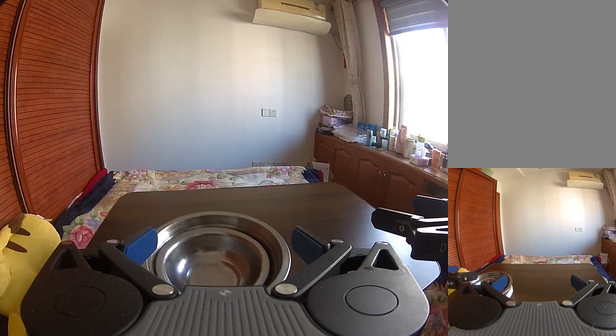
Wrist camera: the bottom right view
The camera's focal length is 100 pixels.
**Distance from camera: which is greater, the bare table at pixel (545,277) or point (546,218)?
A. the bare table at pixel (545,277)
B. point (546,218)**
B

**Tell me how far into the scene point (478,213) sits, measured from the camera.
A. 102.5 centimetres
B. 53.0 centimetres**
A

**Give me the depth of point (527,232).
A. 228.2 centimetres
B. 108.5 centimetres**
A

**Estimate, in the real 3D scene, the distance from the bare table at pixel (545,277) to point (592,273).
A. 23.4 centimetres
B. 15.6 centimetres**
A

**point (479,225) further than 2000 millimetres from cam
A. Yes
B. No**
B

